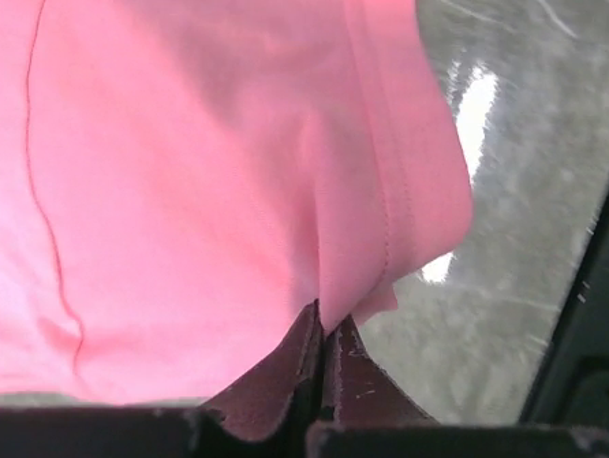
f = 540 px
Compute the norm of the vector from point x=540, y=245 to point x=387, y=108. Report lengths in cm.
About 8.5 cm.

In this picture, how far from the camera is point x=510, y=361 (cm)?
About 22.9 cm.

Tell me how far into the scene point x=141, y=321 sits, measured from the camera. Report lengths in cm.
About 22.2 cm.

